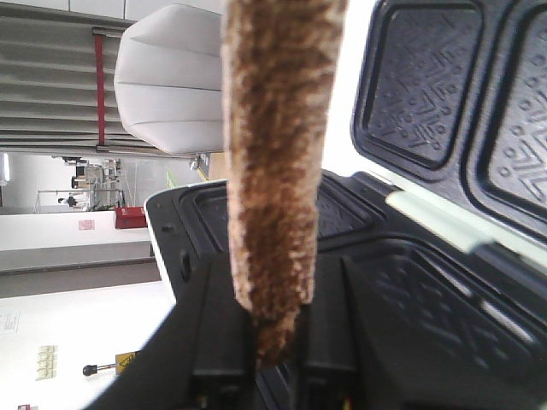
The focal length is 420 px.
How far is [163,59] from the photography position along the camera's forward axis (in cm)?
141.5

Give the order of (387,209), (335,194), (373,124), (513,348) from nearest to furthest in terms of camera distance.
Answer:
(513,348), (387,209), (335,194), (373,124)

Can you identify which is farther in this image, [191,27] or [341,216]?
[191,27]

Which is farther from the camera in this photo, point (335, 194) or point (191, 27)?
point (191, 27)

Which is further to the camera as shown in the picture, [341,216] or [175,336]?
[341,216]

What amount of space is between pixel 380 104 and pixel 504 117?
0.12m

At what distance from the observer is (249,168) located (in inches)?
2.83

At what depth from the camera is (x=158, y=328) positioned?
8.1cm

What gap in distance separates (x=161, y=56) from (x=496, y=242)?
135.2 cm

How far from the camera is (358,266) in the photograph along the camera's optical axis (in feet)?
0.80

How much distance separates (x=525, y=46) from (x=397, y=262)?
5.45 inches

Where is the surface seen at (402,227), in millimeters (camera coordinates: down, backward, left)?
(28, -279, -85)

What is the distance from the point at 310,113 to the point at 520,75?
0.710 ft

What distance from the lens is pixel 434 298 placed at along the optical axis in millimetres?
217

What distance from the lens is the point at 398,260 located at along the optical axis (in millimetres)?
249

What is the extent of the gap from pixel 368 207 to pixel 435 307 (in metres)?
0.11

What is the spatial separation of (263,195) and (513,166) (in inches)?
8.51

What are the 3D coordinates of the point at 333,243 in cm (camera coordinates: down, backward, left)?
(3.7, -26.8, -3.8)

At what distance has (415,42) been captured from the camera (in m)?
0.31

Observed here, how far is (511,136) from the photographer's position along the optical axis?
0.790ft

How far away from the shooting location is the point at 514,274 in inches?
8.75

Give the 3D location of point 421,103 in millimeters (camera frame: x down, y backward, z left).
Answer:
(-60, -307, -108)

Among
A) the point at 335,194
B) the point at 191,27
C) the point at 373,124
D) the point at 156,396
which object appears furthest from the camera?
the point at 191,27
